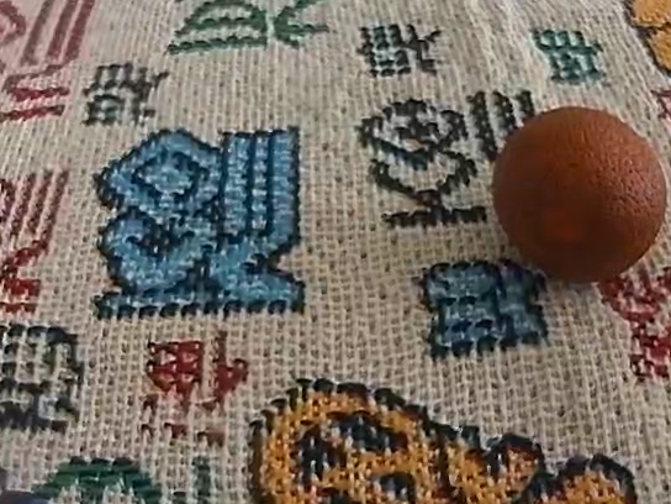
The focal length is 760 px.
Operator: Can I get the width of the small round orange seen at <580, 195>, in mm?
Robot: 31 mm
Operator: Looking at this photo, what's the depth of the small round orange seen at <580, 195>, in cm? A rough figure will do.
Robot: 12 cm
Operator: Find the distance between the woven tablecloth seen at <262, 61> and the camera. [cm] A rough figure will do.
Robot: 18 cm
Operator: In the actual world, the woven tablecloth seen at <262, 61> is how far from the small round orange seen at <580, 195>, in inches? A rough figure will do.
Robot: 4 in
